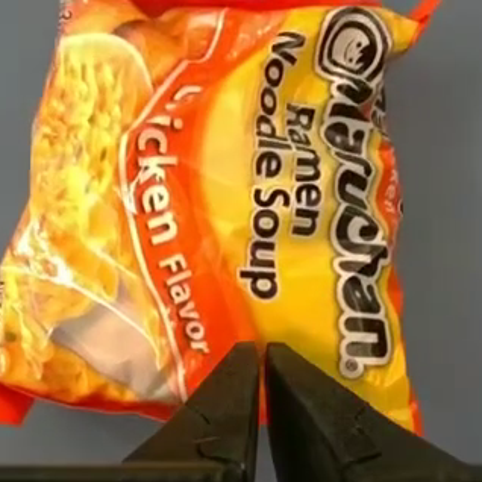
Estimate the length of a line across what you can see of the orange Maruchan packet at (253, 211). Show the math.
Physical span ~ 9.6 cm
Edge pixels: (25, 208), (400, 214)
Apparent span = sqrt((400 - 25)**2 + (214 - 208)**2) = 375 px
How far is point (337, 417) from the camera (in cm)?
7.0
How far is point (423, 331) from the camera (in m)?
0.146
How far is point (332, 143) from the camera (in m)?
0.121
